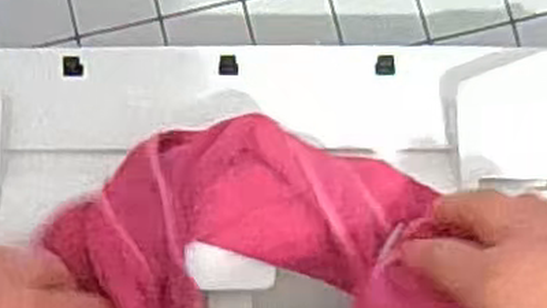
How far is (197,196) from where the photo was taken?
473mm

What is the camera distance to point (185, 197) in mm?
471

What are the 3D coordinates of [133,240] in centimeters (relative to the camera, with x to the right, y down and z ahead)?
(-7.2, 4.4, 46.4)

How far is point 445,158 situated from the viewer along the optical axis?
1.649ft

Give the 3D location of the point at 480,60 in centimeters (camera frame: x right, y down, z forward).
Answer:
(11.5, -5.1, 51.6)

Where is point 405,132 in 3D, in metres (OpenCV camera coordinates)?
(0.073, -0.012, 0.511)

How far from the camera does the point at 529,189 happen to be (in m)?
0.494

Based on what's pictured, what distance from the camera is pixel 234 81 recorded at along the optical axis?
52.5 cm

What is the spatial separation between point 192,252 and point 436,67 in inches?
6.83

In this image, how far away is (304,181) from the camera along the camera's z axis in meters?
0.477

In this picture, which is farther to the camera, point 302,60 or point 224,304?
point 302,60

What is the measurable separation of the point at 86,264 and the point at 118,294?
0.074ft

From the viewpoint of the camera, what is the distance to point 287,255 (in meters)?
0.476

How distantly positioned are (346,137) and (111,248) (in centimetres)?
14.6

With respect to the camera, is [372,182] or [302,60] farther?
[302,60]

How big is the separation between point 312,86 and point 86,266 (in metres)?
0.166

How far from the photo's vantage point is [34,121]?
0.497 metres

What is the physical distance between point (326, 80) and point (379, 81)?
3.0 centimetres

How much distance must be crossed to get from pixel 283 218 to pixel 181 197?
0.055m

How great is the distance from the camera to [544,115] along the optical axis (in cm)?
50.2
